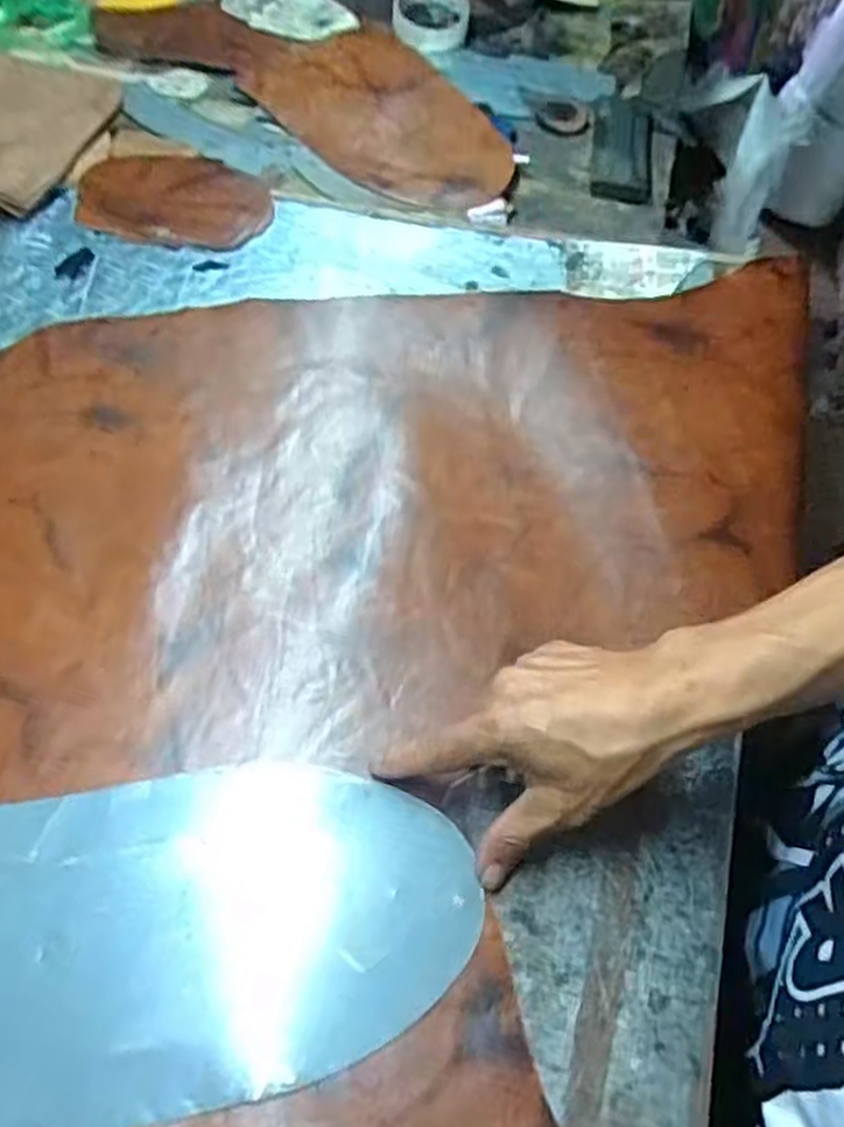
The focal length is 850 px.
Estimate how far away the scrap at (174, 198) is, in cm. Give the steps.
Endpoints: (77, 190), (273, 210)
Physical span ~ 16.9 cm
Apparent span = sqrt((273 - 77)**2 + (210 - 190)**2) = 197 px
Distance = focal length * physical span / apparent span = 850 * 16.9 / 197 = 72.9 cm
